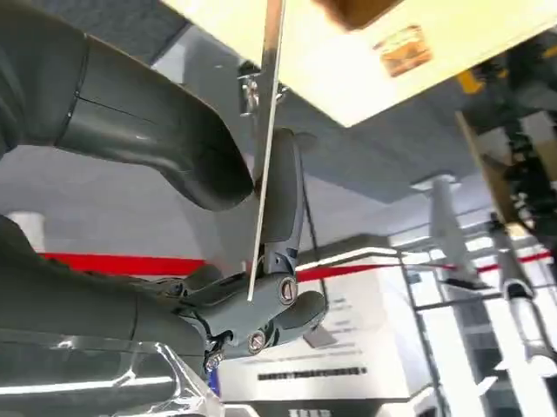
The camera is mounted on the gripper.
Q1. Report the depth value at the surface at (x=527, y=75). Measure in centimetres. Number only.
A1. 78.4

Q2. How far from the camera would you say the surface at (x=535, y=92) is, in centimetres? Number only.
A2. 78.5

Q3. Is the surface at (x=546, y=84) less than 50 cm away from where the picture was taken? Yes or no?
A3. No.

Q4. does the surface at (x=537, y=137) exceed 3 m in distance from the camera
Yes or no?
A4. No.

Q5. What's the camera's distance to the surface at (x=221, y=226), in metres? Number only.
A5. 1.122

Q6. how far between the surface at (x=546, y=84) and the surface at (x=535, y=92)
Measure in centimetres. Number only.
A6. 2.1

